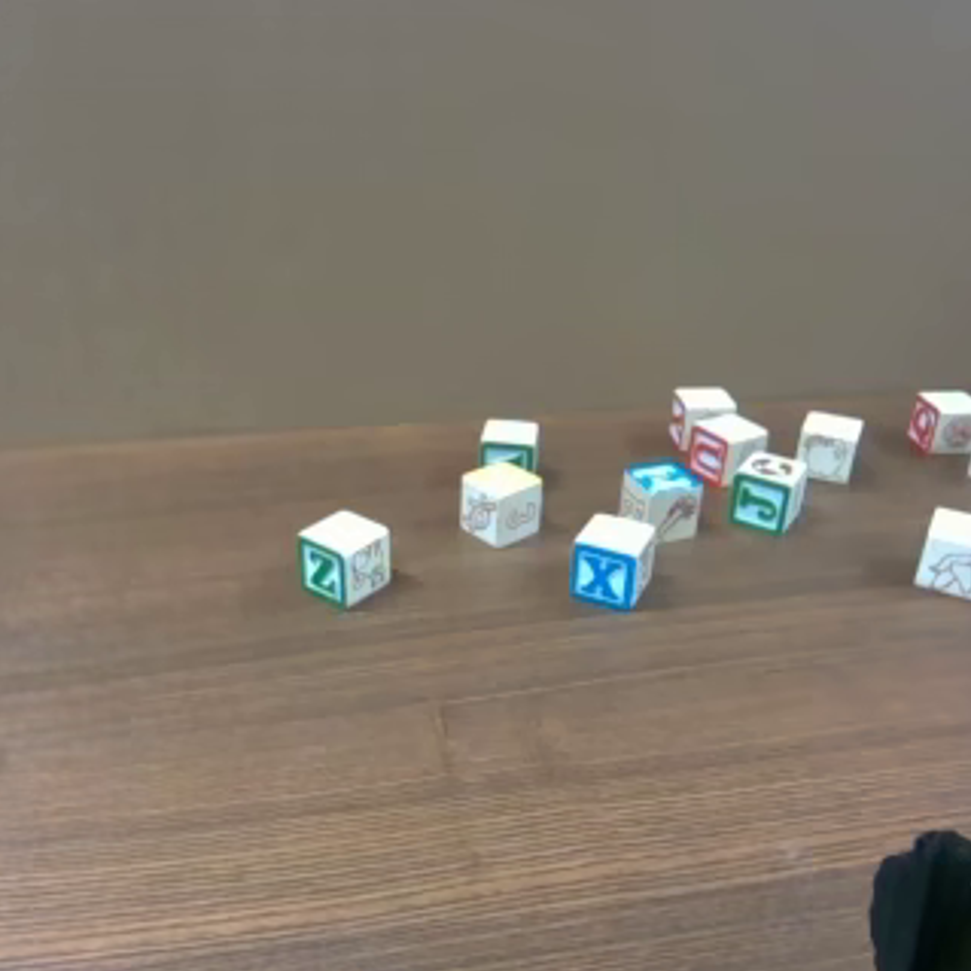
**With the pale cube at column 966, row 537 as reference, answer right or left: where is the blue-marked cube at column 616, row 540 in the image?**
Left

**I need to know whether the blue-marked cube at column 616, row 540 is too wide for fingers that open to 20 millimetres. Is it?**
Yes

